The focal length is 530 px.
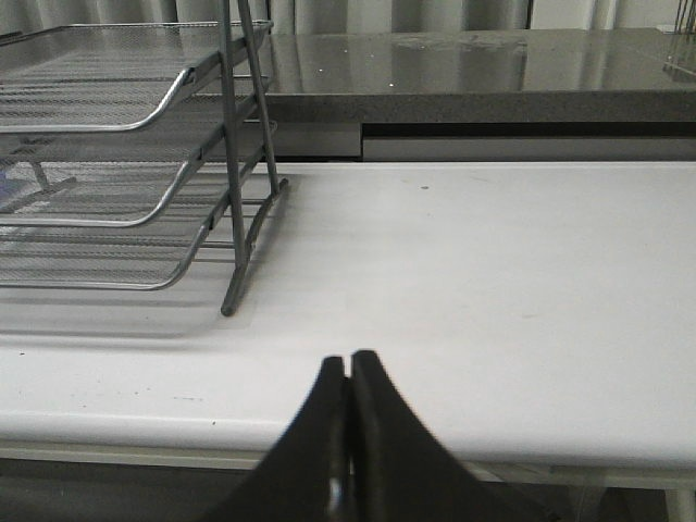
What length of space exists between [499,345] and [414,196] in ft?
0.906

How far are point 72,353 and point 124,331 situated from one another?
0.128 feet

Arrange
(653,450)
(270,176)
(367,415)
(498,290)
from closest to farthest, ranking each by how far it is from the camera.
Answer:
(367,415)
(653,450)
(498,290)
(270,176)

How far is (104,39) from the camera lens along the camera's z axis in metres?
0.663

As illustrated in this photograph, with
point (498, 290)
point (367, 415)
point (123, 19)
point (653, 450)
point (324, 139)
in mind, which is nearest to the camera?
point (367, 415)

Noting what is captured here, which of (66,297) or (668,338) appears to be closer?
(668,338)

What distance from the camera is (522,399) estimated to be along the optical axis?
35.1 cm

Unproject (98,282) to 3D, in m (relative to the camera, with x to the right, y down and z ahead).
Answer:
(-0.184, 0.025, 0.403)

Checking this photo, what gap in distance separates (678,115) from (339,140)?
16.87 inches

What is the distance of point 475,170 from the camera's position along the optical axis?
0.700m

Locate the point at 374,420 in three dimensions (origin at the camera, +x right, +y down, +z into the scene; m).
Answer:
(0.005, 0.027, 0.084)

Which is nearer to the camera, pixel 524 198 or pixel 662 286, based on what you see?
pixel 662 286

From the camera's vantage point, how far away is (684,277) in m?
0.473

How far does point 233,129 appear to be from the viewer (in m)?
0.451

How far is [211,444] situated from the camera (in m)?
0.337

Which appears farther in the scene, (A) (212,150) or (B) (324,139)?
(B) (324,139)

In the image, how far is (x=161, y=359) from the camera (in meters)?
0.393

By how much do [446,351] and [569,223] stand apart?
0.853 ft

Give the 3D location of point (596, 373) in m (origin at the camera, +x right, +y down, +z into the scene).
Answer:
(0.173, 0.086, 0.371)

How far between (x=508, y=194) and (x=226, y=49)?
0.366m

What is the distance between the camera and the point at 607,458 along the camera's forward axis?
0.319m

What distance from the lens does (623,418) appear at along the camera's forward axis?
336 mm

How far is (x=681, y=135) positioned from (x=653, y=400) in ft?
1.601
